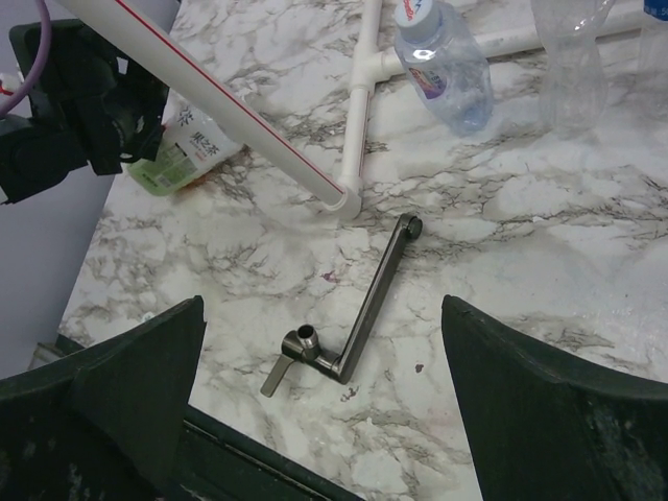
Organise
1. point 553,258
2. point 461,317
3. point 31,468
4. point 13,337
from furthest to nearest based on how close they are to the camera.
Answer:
point 13,337 → point 553,258 → point 461,317 → point 31,468

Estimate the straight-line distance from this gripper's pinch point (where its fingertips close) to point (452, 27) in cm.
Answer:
27.3

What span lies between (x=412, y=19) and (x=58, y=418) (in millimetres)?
328

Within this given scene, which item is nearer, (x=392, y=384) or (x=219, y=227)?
(x=392, y=384)

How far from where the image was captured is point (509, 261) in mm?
400

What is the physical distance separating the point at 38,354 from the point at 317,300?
59.1 cm

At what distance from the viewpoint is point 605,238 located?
1.201 feet

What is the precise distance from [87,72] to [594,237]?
0.494 metres

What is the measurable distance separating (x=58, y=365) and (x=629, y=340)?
398 millimetres

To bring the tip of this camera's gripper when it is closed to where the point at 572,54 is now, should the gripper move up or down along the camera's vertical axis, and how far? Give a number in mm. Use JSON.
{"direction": "up", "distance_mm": 172}

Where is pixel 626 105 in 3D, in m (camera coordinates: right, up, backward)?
(0.277, 0.141, -0.386)

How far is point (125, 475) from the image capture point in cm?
9.4

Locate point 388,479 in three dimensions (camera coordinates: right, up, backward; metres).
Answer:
(0.051, -0.223, -0.400)

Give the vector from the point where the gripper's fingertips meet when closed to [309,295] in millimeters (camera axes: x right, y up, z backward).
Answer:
(-28, -32, -349)

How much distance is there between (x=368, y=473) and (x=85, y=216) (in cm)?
69.1

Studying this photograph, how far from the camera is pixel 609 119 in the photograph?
392 millimetres

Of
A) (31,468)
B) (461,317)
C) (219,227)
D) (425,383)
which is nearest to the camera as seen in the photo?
(31,468)

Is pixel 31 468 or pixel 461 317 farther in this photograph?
pixel 461 317

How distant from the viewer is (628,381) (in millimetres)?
72

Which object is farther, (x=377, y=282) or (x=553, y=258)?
(x=377, y=282)

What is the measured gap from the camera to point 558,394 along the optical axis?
2.74 inches

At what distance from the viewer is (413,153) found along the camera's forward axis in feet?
1.580

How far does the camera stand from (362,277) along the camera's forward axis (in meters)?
0.471

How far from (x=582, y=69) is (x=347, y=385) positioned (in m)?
0.367

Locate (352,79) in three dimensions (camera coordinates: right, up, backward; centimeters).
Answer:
(1.9, 21.9, -51.6)

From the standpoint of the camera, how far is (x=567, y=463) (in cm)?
6.8

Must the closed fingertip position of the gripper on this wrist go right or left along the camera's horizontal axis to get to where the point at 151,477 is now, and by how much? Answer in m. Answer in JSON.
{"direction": "left", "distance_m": 0.043}
